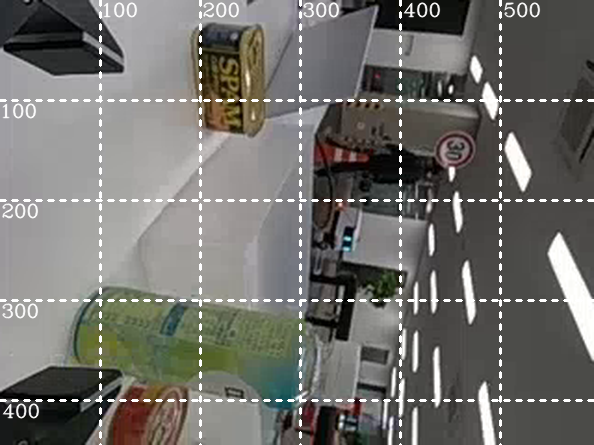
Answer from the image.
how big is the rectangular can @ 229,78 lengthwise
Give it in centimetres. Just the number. 9.4
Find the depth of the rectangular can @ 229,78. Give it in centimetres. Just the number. 35.5
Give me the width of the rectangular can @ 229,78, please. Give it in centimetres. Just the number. 6.6
